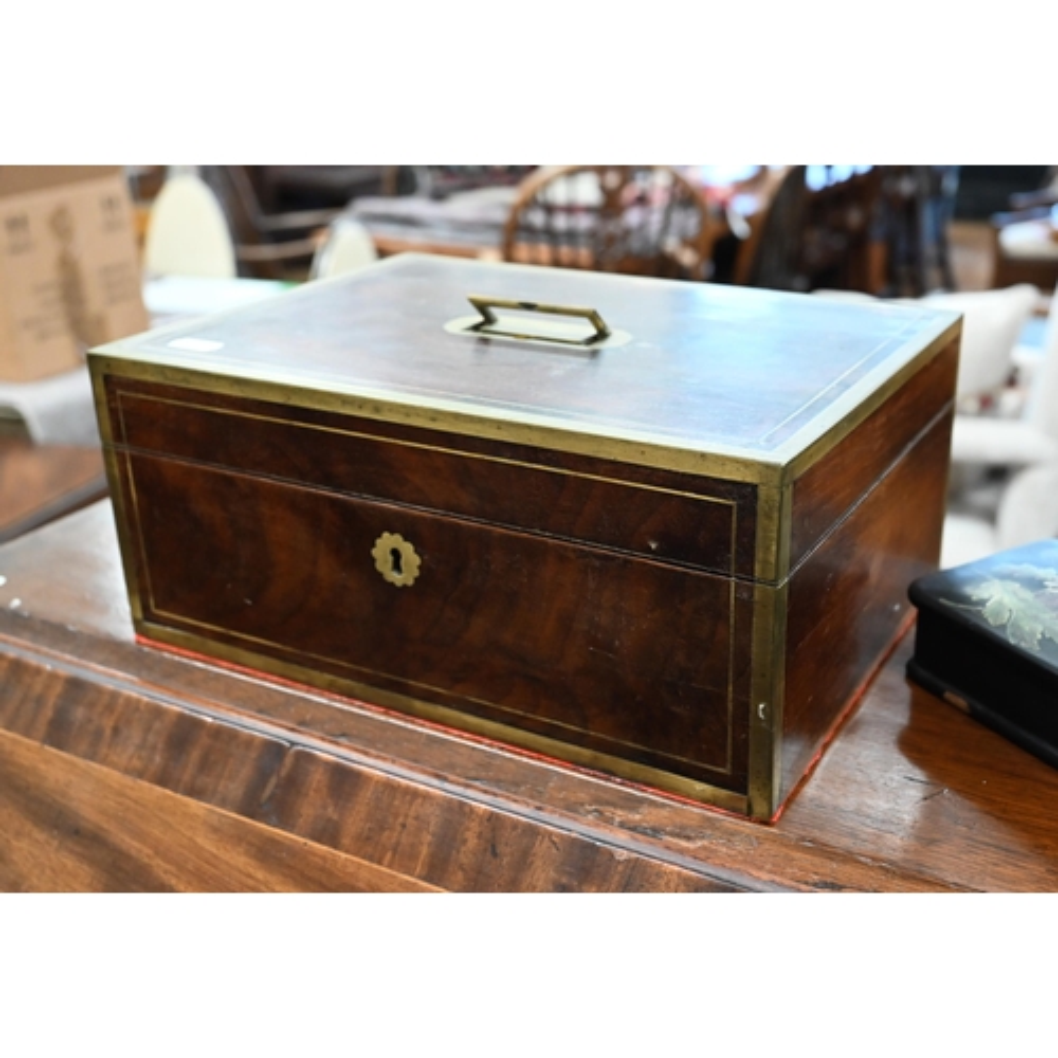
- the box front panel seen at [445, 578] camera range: 92.1 cm
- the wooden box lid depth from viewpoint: 90.5 cm
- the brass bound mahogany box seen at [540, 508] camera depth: 87.6 cm
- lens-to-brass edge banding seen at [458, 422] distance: 87.9 cm
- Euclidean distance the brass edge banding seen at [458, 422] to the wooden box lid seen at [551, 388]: 5.2 cm
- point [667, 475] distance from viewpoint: 83.6 cm
